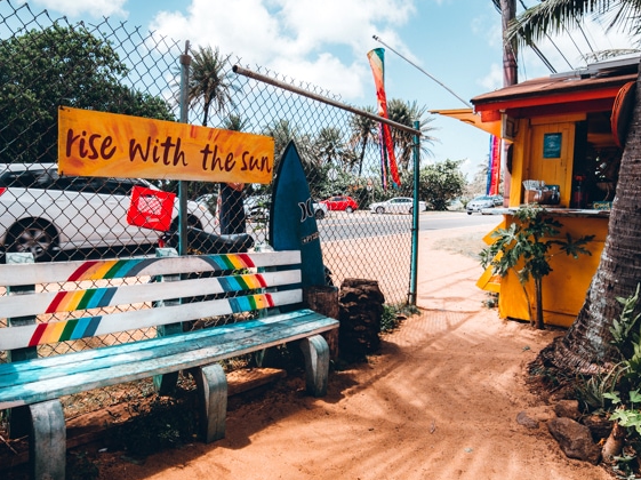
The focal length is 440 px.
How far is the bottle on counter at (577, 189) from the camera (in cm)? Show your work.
Opposite edges: (581, 175), (579, 208)
True size ≈ 36.7 cm
Apparent size = √((581 − 579)² + (208 − 175)²) = 33 px
Distance from the camera = focal length × true size ÷ apparent size = 440 × 36.7 ÷ 33 = 489.3 cm
